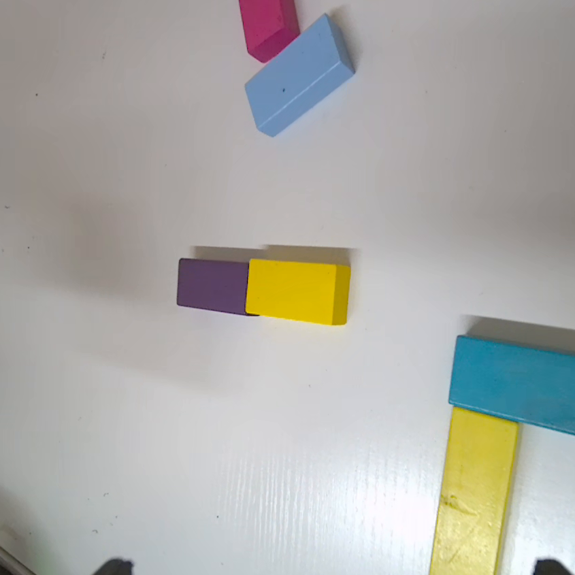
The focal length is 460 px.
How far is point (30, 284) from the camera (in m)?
0.41
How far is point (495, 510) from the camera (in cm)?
19.6
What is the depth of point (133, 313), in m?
0.33
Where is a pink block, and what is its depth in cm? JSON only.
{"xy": [267, 8], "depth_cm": 25.1}
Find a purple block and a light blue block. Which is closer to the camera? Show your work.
Purple block: at (213, 283), depth ~ 27.7 cm
Light blue block: at (308, 71), depth ~ 23.8 cm
Comparison: 23.8 < 27.7
Closer: light blue block
